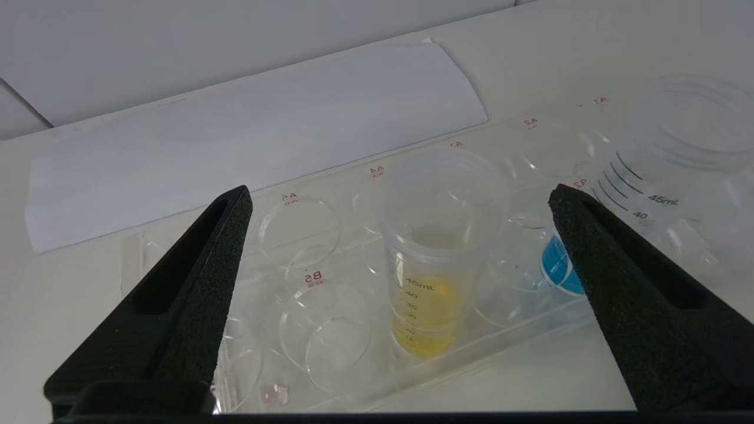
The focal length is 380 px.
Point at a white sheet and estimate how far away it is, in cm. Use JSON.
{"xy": [271, 130], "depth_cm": 26.8}
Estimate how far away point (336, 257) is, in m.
0.215
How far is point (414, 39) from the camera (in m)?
0.319
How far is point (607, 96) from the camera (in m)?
0.276
